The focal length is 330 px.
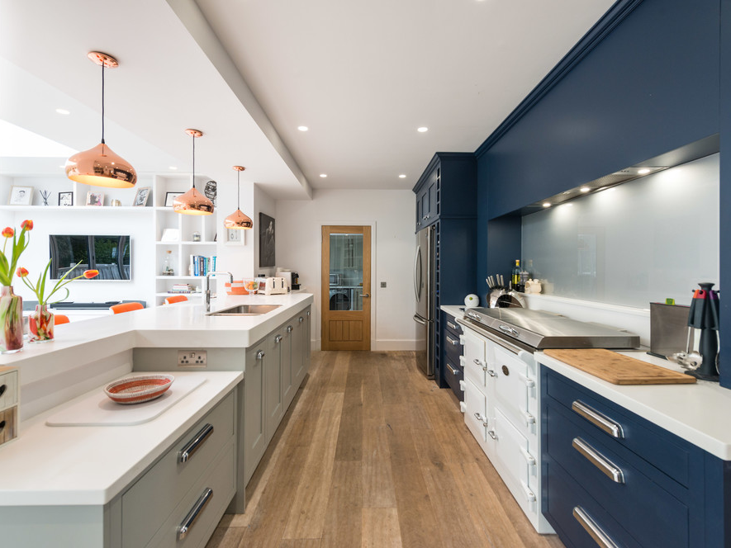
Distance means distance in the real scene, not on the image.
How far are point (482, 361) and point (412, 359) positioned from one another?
2.68 metres

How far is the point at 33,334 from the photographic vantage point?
1.33 meters

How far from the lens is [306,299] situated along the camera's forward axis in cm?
384

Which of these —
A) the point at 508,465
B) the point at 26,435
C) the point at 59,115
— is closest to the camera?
the point at 26,435

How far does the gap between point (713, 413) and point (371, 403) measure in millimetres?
2624

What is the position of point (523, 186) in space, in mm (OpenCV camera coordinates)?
(1240, -691, 2619)

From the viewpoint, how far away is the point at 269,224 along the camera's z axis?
4912 mm

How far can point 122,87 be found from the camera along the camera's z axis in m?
2.02

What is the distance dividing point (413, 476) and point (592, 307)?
1.56 meters

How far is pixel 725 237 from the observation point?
112 centimetres

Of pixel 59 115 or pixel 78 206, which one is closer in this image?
pixel 59 115

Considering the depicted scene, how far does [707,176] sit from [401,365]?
3.69 m

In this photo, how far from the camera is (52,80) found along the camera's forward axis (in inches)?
76.8

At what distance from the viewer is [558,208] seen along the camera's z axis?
104 inches

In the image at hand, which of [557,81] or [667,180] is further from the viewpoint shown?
[557,81]

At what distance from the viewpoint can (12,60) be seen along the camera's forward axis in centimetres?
175

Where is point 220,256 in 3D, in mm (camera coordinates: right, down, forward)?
(-1879, -230, 4326)

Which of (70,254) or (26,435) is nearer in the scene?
(26,435)

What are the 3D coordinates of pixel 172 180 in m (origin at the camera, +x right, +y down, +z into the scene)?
(-2.90, -1.41, 5.00)

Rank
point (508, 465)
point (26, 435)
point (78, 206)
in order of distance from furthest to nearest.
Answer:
point (78, 206) > point (508, 465) > point (26, 435)

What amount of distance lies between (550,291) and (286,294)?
300 cm

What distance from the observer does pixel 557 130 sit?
214cm

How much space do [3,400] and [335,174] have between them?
13.4ft
